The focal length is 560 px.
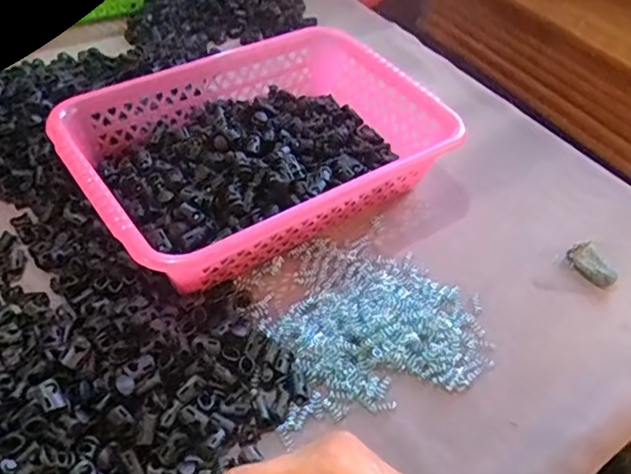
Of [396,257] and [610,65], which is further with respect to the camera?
[610,65]

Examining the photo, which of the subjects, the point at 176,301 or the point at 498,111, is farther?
the point at 498,111

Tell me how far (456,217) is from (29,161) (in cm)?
39.2

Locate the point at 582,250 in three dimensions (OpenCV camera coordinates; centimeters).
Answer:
(23.5, 1.2, 49.4)

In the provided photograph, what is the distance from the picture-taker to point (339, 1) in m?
0.835

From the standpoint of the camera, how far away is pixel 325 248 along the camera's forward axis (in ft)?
1.572

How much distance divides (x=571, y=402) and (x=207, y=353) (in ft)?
0.847

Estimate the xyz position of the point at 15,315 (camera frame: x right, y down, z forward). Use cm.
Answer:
(-21.8, 5.7, 40.7)

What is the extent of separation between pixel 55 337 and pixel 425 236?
1.023 feet

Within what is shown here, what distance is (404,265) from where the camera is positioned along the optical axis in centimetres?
47.5

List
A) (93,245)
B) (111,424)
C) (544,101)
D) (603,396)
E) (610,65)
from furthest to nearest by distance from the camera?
1. (544,101)
2. (610,65)
3. (93,245)
4. (603,396)
5. (111,424)

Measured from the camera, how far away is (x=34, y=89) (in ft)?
1.721

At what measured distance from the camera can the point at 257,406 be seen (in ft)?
1.208

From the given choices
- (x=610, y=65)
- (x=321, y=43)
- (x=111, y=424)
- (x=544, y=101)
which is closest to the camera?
(x=111, y=424)

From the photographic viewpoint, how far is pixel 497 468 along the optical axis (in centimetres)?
36.5

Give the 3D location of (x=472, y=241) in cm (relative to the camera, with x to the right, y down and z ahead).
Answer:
(14.3, 0.4, 51.4)

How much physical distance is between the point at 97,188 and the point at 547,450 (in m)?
0.359

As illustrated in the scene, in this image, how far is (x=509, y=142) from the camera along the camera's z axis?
0.627 metres

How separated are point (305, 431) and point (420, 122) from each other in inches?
12.10

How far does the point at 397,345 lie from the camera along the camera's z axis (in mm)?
410

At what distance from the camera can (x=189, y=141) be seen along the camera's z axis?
50.3 cm

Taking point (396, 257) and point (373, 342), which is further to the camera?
point (396, 257)

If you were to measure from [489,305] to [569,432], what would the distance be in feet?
0.372
